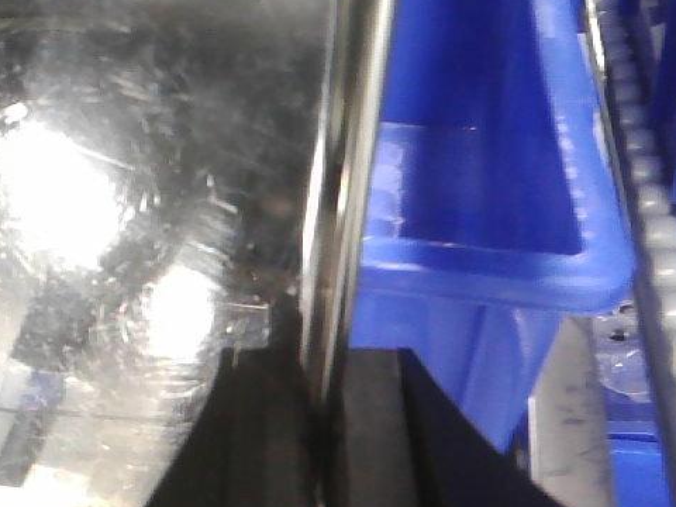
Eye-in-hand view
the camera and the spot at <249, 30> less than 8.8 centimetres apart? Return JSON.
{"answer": false}
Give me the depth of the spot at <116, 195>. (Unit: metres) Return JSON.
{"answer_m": 0.160}
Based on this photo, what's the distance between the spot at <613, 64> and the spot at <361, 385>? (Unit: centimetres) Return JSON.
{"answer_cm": 63.8}
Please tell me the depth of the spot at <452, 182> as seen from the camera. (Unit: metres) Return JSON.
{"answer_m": 0.580}
